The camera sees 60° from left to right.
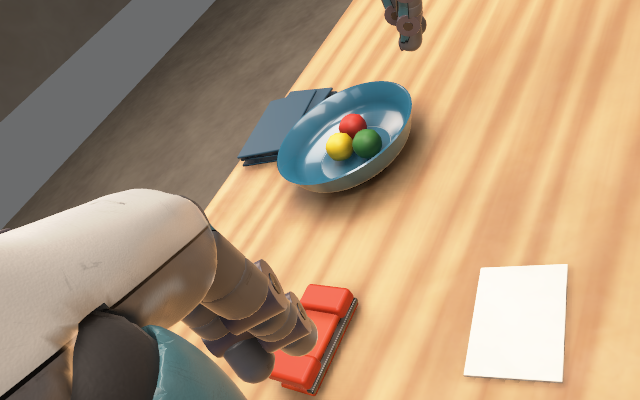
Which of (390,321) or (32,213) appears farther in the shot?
(32,213)

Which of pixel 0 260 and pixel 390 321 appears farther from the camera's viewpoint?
pixel 390 321

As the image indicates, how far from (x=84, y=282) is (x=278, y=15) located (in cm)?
372.2

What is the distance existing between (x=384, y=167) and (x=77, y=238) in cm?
52.4

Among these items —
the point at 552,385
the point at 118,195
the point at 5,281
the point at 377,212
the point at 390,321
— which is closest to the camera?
the point at 5,281

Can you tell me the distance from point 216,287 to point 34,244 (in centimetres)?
8.4

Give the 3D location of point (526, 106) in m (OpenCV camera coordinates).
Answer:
(0.222, -0.101, 0.594)

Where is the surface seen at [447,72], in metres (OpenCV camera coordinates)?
(0.166, -0.166, 0.717)

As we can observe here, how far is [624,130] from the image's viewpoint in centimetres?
50.4

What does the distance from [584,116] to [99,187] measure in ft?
9.662

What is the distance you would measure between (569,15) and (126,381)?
0.717 metres

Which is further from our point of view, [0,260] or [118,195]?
[118,195]

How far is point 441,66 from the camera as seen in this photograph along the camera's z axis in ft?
2.408

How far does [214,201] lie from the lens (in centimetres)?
78.4

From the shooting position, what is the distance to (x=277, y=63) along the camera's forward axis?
3.047 meters

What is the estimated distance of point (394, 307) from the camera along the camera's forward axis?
1.620ft

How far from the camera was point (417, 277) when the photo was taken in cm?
50.5

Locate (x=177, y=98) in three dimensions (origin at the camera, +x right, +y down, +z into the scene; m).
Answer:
(-0.894, -0.637, 3.460)

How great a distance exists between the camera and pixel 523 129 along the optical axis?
0.571 metres

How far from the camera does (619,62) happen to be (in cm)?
56.9

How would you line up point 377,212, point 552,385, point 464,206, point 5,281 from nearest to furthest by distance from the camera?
point 5,281
point 552,385
point 464,206
point 377,212

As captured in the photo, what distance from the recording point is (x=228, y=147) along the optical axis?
2627 millimetres

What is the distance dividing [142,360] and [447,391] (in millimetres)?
365
